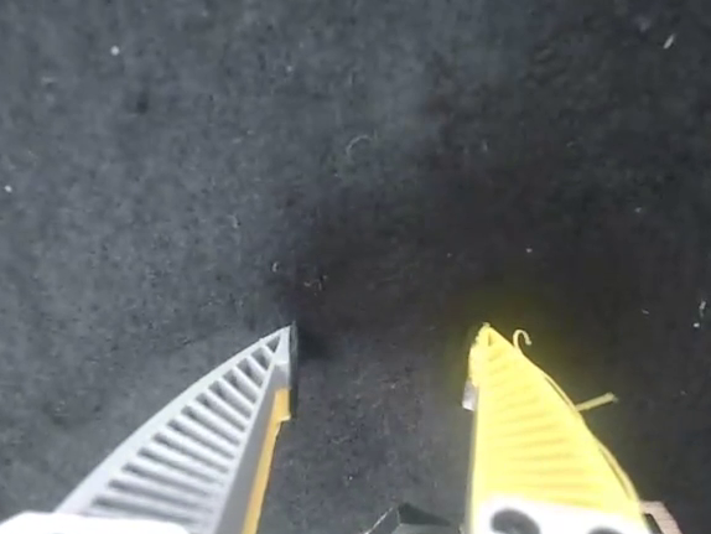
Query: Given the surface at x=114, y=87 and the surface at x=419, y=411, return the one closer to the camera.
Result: The surface at x=114, y=87 is nearer.
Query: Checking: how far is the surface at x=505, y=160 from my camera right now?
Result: It's roughly 11 centimeters from the lens.
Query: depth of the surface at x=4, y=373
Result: Approximately 12 centimeters.
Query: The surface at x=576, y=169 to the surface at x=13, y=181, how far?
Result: Close to 11 centimeters.
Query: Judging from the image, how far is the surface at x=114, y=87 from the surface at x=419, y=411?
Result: About 9 centimeters, straight-line.
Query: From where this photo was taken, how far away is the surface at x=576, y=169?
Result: It's about 11 centimeters away.
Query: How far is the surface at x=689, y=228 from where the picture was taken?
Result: 11 centimeters.
